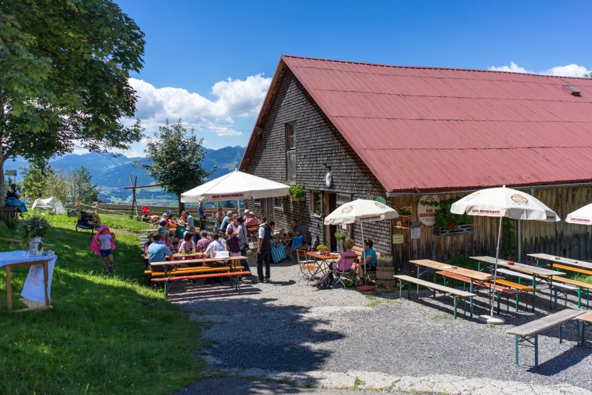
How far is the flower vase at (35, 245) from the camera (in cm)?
727.7
